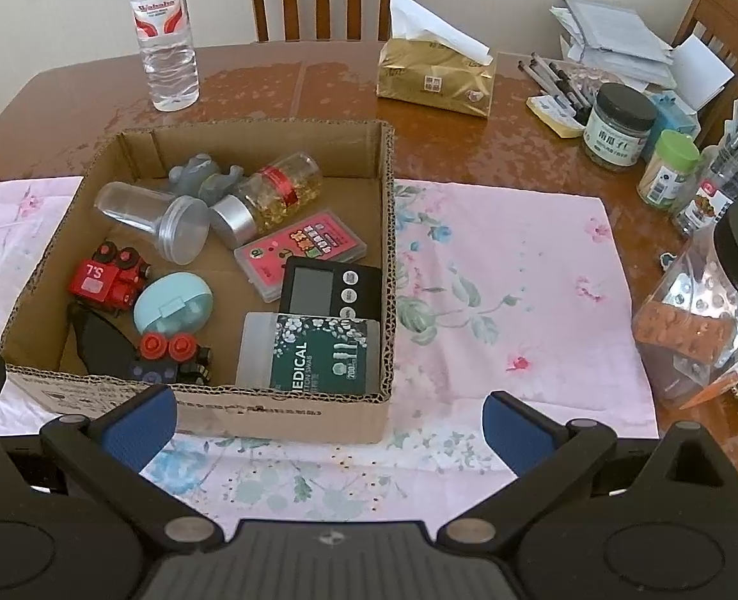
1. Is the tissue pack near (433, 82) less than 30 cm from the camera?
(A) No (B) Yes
A
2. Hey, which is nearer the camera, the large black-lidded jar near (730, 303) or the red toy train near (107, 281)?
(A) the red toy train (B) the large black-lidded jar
B
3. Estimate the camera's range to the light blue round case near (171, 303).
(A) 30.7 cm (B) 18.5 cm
A
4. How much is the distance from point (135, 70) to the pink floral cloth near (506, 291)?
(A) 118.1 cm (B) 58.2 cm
B
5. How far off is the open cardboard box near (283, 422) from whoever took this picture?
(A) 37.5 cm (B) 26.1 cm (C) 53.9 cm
B
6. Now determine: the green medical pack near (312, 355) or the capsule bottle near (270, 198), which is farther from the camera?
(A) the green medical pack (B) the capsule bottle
B
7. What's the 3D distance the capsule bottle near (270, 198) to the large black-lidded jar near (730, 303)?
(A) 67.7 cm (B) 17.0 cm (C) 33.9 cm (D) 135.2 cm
C
